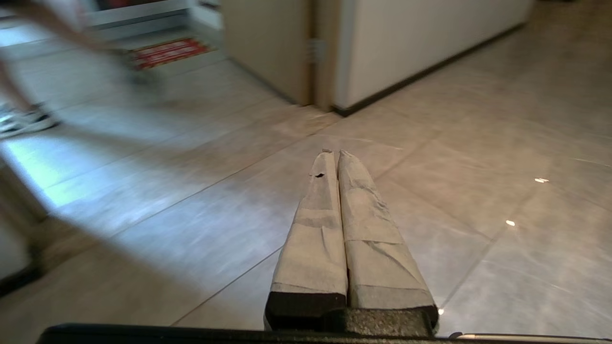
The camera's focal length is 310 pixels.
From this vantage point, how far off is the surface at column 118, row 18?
2.15 meters
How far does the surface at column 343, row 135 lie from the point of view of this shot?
1.34 meters
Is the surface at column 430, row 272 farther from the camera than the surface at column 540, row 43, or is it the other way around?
the surface at column 540, row 43
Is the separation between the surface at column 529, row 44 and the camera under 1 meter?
nope
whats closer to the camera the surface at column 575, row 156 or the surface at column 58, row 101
the surface at column 575, row 156
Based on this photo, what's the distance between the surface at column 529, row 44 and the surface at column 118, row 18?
2.93 meters
